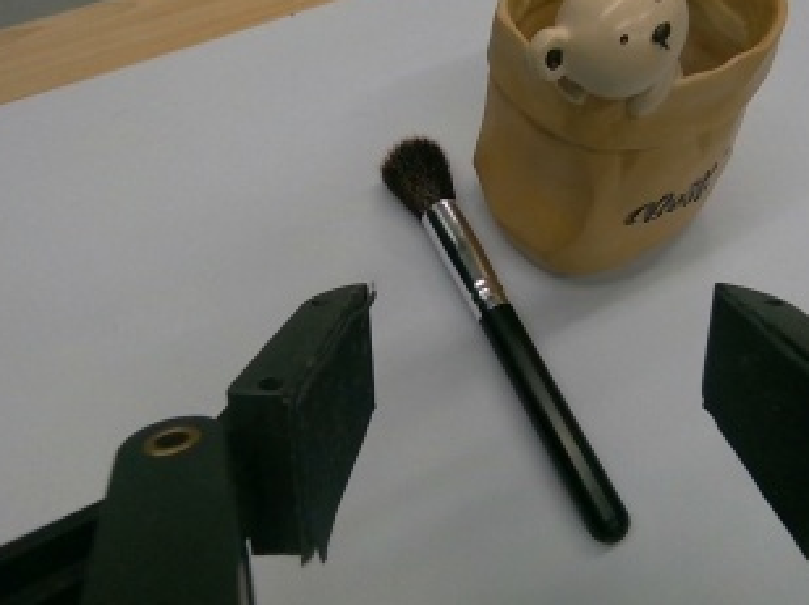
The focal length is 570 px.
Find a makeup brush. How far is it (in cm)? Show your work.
Pixel: (414, 166)
Edges: (401, 143), (605, 541)
Apparent size = sqrt((605 - 401)^2 + (541 - 143)^2) = 447 px
True size: about 14.4 cm
Depth = focal length * true size / apparent size = 570 * 14.4 / 447 = 18.4 cm
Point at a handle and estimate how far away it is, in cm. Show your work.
Pixel: (585, 475)
Edges: (494, 306), (617, 538)
Apparent size = sqrt((617 - 494)^2 + (538 - 306)^2) = 263 px
True size: about 7.4 cm
Depth = focal length * true size / apparent size = 570 * 7.4 / 263 = 16.0 cm
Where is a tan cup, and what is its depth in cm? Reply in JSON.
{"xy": [598, 176], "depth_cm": 15.2}
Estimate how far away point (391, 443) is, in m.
0.169
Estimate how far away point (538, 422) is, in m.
0.163
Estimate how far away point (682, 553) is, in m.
0.152
